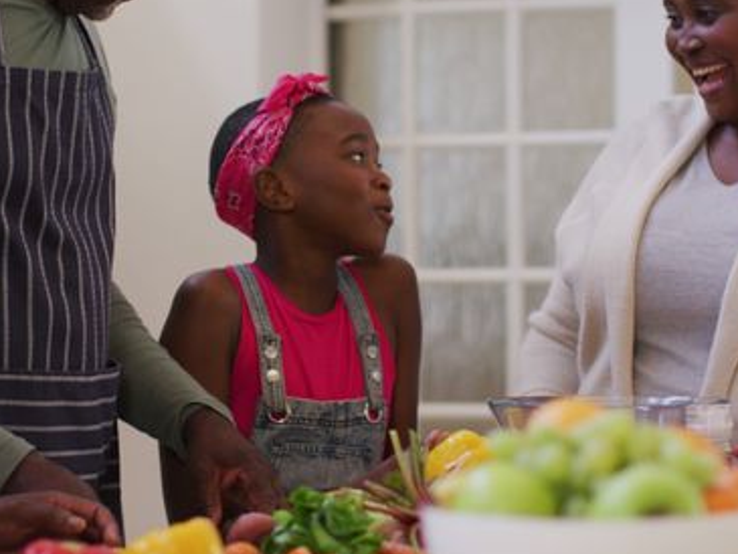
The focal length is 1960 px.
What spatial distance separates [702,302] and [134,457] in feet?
6.86

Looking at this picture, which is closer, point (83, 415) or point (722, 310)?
point (83, 415)

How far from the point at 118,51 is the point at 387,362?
2.00 meters

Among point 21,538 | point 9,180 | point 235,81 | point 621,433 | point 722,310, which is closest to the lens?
point 621,433

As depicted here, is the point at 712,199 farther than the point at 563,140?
No

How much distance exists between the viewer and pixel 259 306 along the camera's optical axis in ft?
9.07

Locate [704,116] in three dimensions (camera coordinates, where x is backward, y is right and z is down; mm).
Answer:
(-3037, 516, -247)

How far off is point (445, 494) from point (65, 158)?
961 millimetres

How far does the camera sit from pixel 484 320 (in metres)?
4.92

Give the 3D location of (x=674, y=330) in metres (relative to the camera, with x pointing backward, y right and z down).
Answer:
(-2.89, 0.45, 0.08)

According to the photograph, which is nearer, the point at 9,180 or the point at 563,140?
the point at 9,180

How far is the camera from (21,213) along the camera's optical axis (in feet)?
6.80

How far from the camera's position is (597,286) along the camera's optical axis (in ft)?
9.75

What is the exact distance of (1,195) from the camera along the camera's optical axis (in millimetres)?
2050

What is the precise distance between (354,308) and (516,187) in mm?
2082

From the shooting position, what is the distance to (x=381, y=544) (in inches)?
73.4

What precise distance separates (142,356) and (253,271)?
516mm

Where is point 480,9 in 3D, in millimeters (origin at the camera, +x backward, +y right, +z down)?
(-4874, 276, -665)

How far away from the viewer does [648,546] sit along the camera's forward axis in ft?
3.81

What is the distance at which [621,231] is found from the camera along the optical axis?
2.94m

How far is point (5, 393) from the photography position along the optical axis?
208 cm

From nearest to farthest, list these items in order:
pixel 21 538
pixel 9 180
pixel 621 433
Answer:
pixel 621 433 → pixel 21 538 → pixel 9 180

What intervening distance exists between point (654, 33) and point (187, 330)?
7.67 ft
